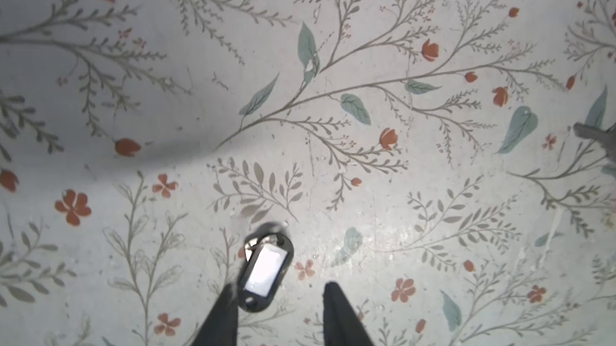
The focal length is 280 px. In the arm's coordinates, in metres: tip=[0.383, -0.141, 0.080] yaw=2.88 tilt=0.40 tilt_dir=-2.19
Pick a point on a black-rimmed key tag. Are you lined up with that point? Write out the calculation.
Black-rimmed key tag: pixel (265, 272)
Where the gripper would land: (260, 223)
Error right in the picture: about 0.003 m
Error up in the picture: about -0.025 m
Picture right, in the arm's axes = (cos(yaw), sin(yaw)) = (cos(2.88), sin(2.88)) = (-0.966, 0.259)
Picture up, in the arm's axes = (-sin(yaw), cos(yaw)) = (-0.259, -0.966)
Move = error right * picture right + error up * picture up = 0.003 * (-0.966, 0.259) + (-0.025) * (-0.259, -0.966) = (0.004, 0.025) m
Target = tip + move = (0.383, -0.141) + (0.004, 0.025) = (0.387, -0.116) m
Distance to move = sqrt(0.004^2 + 0.025^2) = 0.025 m
Lined up (within 0.02 m)? 0.025 >= 0.02, so no
